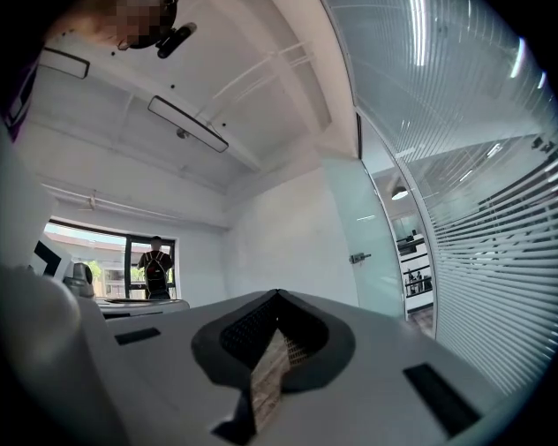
(1) i need the depth for the spot at column 330, row 127
Give it in m. A rough figure will do.
Solution: 2.2
(2) The door at column 363, row 230 from the spot at column 330, row 127, distance (m)? A rough figure will do.
Solution: 2.2
(3) depth from camera for the door at column 363, row 230
Give it in m. A rough figure will do.
Solution: 1.2
(4) Tell me if the spot at column 253, row 143 is nearer to the camera than 2 m.
Solution: no
(5) Camera distance of the spot at column 226, row 241 (m)? A rough figure will do.
Solution: 2.9
(6) Report the depth value at the spot at column 173, row 187. Give it in m. A rough figure will do.
Solution: 2.2
(7) At what distance from the camera does the spot at column 288, row 172 appear (m)? A rough figure will do.
Solution: 2.5
(8) Work out how far the spot at column 288, row 172 is from the spot at column 348, row 111. Give it in m. A rough figure will do.
Solution: 1.5
